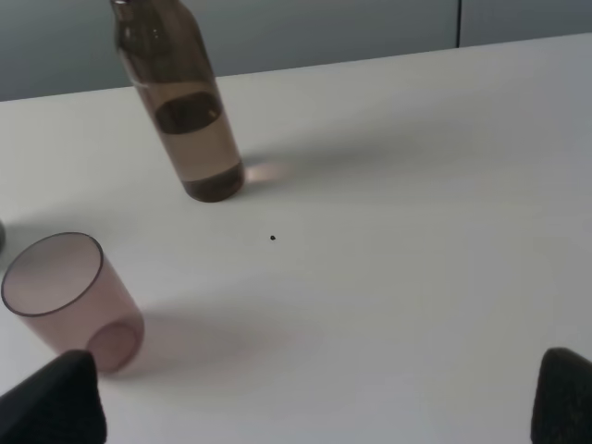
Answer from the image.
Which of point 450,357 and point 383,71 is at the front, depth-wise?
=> point 450,357
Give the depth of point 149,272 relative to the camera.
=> 48.9 centimeters
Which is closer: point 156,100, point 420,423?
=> point 420,423
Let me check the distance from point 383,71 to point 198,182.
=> 27.1 centimeters
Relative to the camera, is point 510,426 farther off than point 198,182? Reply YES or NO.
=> NO
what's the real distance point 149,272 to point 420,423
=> 25.5 centimeters
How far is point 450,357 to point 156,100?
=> 29.8 centimeters
